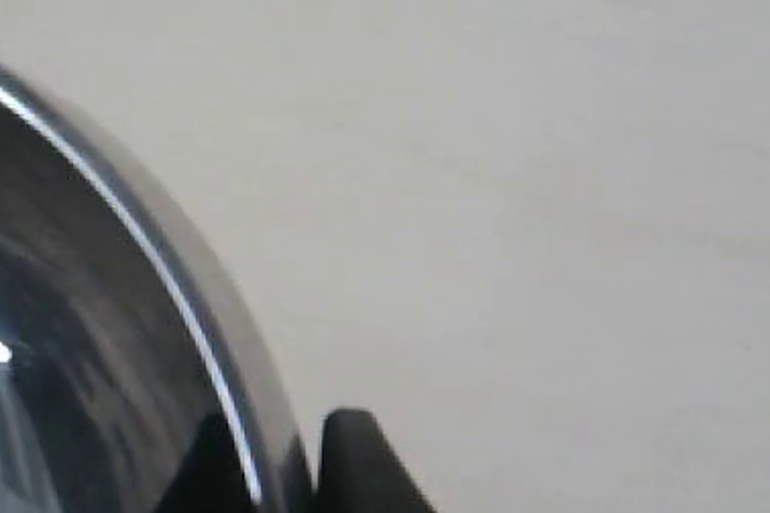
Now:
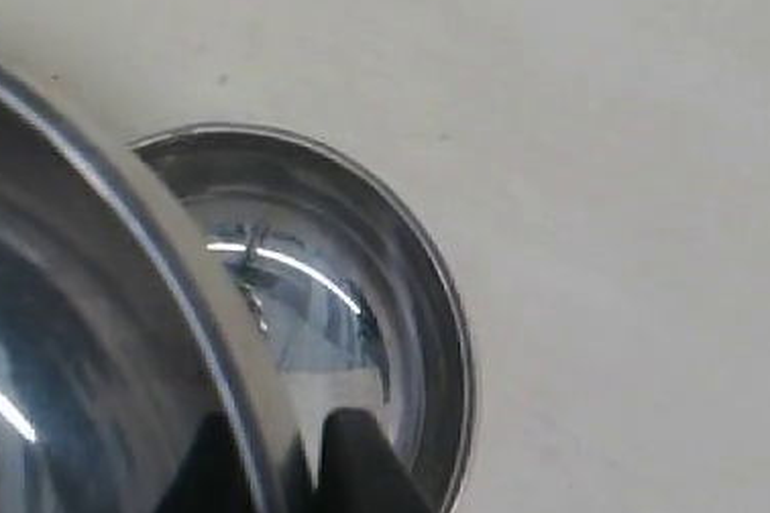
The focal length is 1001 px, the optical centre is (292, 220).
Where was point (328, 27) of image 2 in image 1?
out of view
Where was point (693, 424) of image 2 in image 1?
out of view
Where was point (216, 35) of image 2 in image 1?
out of view
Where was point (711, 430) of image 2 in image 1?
out of view
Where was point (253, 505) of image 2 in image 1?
on the gripper
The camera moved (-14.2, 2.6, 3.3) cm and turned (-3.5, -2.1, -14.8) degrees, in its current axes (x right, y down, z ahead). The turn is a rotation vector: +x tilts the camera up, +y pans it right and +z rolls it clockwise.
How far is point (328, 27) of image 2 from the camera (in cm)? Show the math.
Same point in image 1: out of view, so can't triangulate
Estimated depth ≈ 34.0 cm
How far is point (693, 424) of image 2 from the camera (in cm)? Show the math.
Same point in image 1: out of view, so can't triangulate
Estimated depth ≈ 27.8 cm
